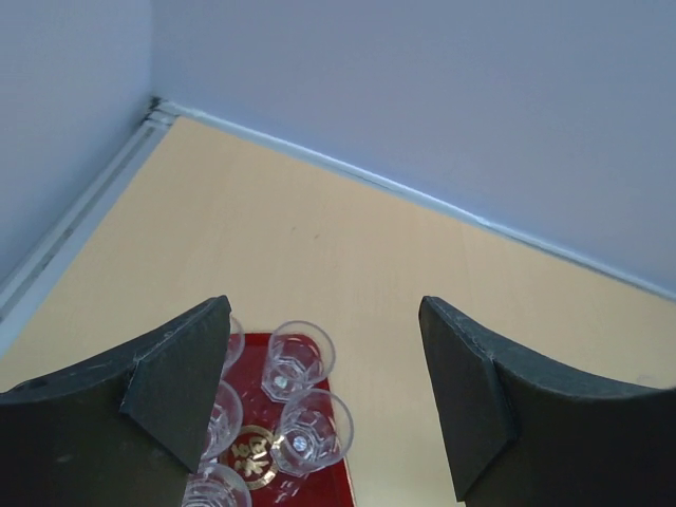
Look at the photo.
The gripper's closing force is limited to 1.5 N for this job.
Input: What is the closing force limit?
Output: The closing force limit is 1.5 N.
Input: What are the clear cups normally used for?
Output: They are normally used for drinking.
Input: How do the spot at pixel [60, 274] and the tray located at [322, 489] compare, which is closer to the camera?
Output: tray located at [322, 489]
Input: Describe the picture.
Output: Two dark gripper fingers hover over a light wooden surface, with several clear glasses on a red tray with a gold emblem and pale walls or panels behind.
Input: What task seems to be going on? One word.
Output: Grasping
